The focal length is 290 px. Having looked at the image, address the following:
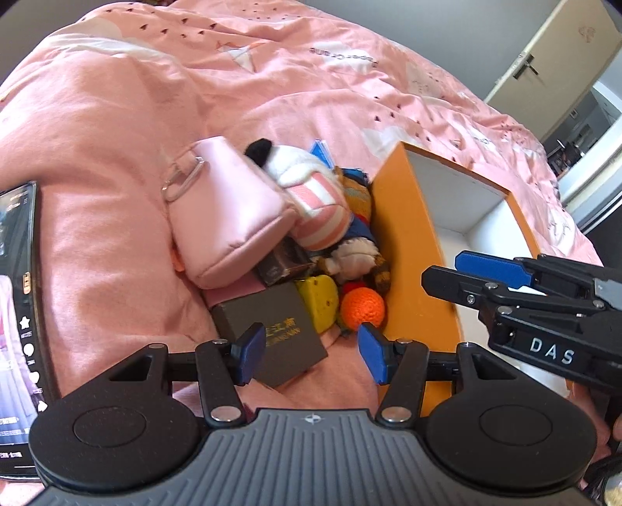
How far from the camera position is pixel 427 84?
0.771 meters

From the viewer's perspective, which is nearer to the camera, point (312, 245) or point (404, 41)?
point (312, 245)

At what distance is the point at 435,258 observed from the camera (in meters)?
0.206

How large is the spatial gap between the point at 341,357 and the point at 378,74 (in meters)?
0.635

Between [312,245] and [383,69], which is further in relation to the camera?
[383,69]

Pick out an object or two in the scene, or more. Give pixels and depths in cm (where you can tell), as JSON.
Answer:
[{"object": "yellow toy", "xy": [318, 302], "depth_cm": 25.0}, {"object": "door", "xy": [544, 58]}, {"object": "dark brown box", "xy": [272, 334]}, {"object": "pink-striped plush", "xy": [311, 202], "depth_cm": 21.0}, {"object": "orange crochet ball", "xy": [363, 306], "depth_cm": 24.9}, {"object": "pink pouch", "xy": [224, 217], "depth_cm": 19.1}]

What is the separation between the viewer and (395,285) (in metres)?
0.253

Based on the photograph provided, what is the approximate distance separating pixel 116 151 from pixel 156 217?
0.186 feet

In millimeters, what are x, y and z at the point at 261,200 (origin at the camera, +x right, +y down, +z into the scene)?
(-33, -39, 187)

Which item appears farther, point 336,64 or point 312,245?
point 336,64

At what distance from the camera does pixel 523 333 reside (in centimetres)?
9.9

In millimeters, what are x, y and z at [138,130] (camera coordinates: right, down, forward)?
(-139, -104, 185)

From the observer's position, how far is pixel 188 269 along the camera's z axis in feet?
0.610

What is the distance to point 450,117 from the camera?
0.718 m

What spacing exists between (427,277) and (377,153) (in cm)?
29.7

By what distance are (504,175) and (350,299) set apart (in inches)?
19.31

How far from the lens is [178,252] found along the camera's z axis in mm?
198

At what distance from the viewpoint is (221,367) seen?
8.1 cm
